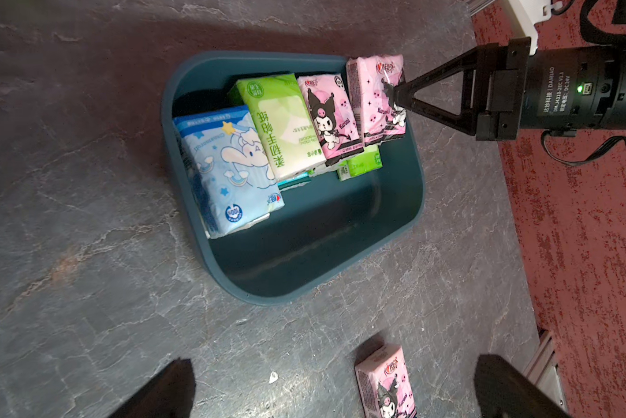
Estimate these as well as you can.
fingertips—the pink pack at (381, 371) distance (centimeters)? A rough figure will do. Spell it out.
Twenty-four centimetres.
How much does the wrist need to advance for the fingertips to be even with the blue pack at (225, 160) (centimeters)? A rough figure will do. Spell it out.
Twelve centimetres.
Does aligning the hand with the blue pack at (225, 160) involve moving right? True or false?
False.
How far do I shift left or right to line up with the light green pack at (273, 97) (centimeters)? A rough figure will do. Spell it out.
Five centimetres left.
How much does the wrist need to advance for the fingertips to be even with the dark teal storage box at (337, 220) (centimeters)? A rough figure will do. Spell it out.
Twenty-two centimetres.
